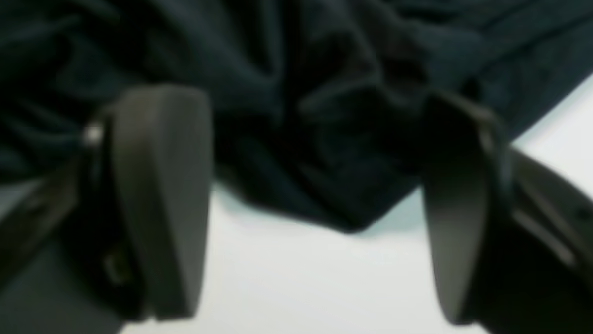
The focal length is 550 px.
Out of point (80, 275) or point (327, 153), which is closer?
point (80, 275)

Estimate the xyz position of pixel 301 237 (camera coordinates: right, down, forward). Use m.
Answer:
(0.002, 0.030, 0.235)

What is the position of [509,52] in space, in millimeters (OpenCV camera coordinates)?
(91, -49, 231)

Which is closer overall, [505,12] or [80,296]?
[80,296]

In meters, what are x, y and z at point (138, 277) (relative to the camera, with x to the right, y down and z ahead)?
(-0.026, 0.018, 0.090)

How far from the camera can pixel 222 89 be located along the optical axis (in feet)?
0.714

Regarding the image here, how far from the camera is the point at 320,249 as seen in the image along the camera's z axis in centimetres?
23.2

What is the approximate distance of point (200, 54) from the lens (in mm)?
219

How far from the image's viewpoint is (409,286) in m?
0.221

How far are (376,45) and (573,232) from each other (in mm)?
152

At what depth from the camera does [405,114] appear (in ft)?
0.669

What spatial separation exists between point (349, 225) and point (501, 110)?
0.080m

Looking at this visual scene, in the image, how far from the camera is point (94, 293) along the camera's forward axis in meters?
0.086

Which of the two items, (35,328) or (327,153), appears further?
(327,153)

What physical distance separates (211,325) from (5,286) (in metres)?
0.169

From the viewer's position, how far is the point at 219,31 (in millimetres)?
230

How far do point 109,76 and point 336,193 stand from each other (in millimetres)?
112

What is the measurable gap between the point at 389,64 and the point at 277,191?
71 millimetres

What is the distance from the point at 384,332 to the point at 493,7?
145mm

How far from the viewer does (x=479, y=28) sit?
23.3cm

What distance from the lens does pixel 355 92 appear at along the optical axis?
0.208 metres
